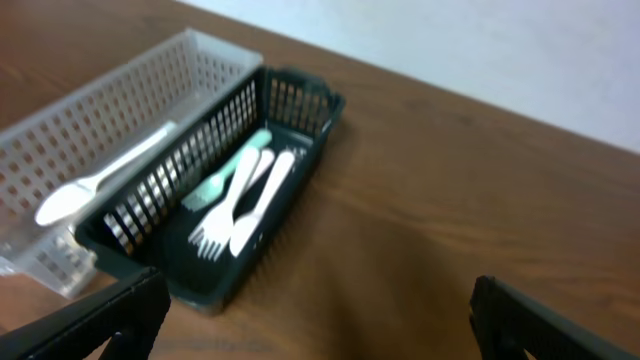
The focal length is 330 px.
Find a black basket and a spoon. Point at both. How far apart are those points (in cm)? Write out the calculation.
Black basket: at (136, 230), depth: about 29.9 cm
Spoon: at (74, 194), depth: about 33.9 cm
Difference in the image plane: about 9.3 cm
Depth difference = 33.9 - 29.9 = 4.0 cm
Distance = sqrt(difference in the image plane^2 + depth difference^2) = sqrt(9.3^2 + 4.0^2) = 10.1 cm
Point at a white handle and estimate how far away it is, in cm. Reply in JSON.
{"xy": [285, 159], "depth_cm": 41.7}
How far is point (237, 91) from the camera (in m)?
0.383
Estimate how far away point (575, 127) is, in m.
0.575
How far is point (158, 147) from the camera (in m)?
0.298
